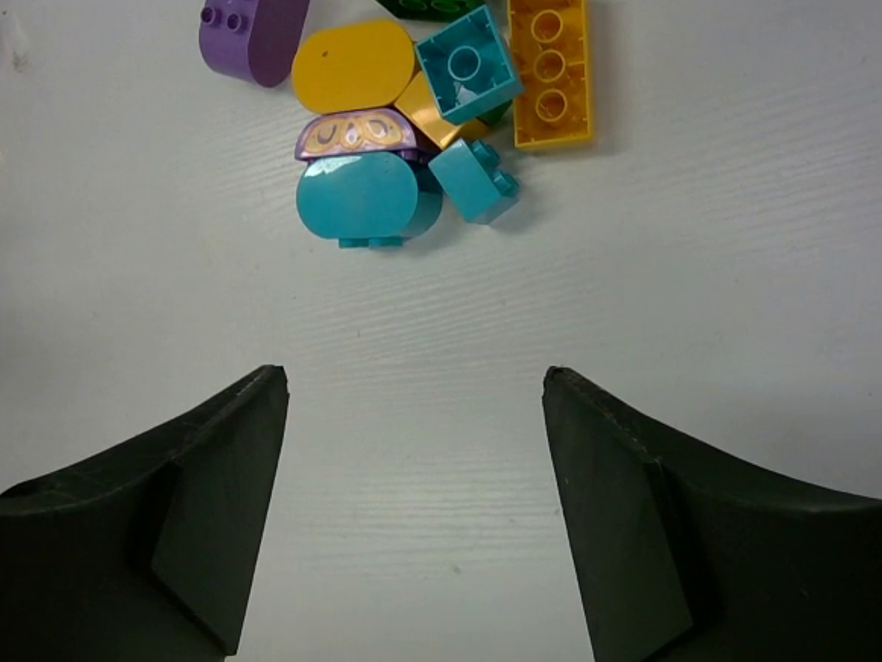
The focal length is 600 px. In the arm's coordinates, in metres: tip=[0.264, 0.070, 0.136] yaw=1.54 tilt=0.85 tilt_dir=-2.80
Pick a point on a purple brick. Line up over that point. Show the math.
Purple brick: pixel (257, 2)
Spot straight below the gripper: (531, 316)
Offset right in the image ≈ -0.120 m
Offset up in the image ≈ 0.145 m
Image right, in the arm's axes = (cos(yaw), sin(yaw)) = (cos(1.54), sin(1.54)) = (0.031, 1.000)
Image up, in the arm's axes = (-sin(yaw), cos(yaw)) = (-1.000, 0.031)
Move = offset right × image right + offset up × image up = -0.120 × (0.031, 1.000) + 0.145 × (-1.000, 0.031) = (-0.149, -0.116) m
New position = tip + move = (0.264, 0.070) + (-0.149, -0.116) = (0.115, -0.046) m
Length of the move = √((-0.149)² + (-0.116)²) = 0.189 m
Lined up to begin with (within 0.02 m)? 0.189 ≥ 0.02, so no
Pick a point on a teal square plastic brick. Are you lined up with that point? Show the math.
Teal square plastic brick: pixel (466, 61)
Spot straight below the gripper: (531, 316)
Offset right in the image ≈ -0.014 m
Offset up in the image ≈ 0.103 m
Image right, in the arm's axes = (cos(yaw), sin(yaw)) = (cos(1.54), sin(1.54)) = (0.031, 1.000)
Image up, in the arm's axes = (-sin(yaw), cos(yaw)) = (-1.000, 0.031)
Move = offset right × image right + offset up × image up = -0.014 × (0.031, 1.000) + 0.103 × (-1.000, 0.031) = (-0.103, -0.011) m
New position = tip + move = (0.264, 0.070) + (-0.103, -0.011) = (0.161, 0.059) m
Length of the move = √((-0.103)² + (-0.011)²) = 0.104 m
Lined up (within 0.02 m)? 0.104 ≥ 0.02, so no
